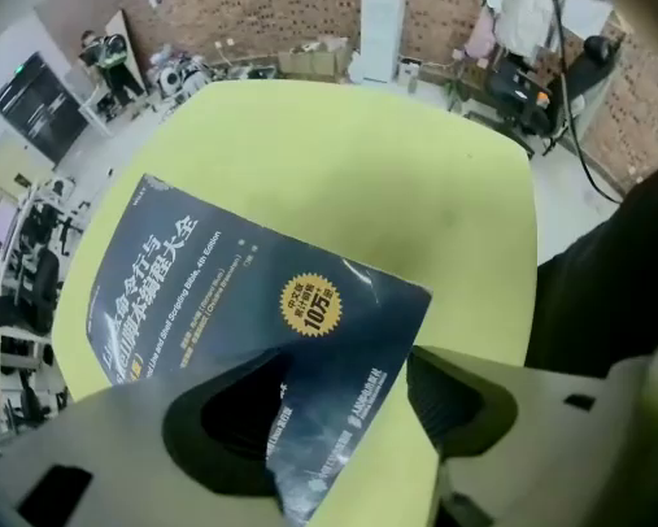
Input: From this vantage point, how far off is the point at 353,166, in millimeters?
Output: Estimated at 179mm.
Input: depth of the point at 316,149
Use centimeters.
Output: It's roughly 18.9cm from the lens.
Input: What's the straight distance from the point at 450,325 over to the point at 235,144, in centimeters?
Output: ~29.7cm
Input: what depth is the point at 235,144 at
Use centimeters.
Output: Around 20.3cm.
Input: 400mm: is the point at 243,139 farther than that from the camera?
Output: No.
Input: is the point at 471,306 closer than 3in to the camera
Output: No.
